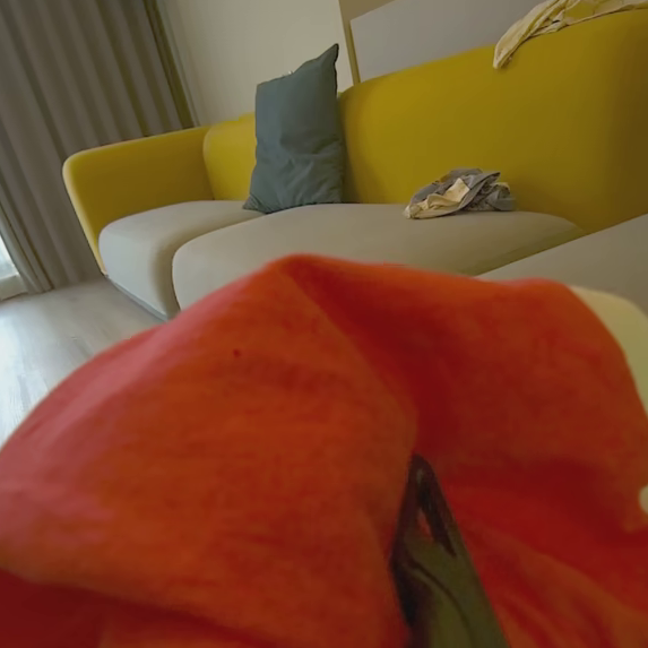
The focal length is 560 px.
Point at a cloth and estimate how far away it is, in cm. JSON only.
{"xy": [567, 14], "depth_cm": 109.7}
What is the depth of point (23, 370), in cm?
193.1
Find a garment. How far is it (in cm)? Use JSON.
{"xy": [471, 189], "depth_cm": 108.5}
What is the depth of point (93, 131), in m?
3.071
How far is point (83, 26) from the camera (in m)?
2.923
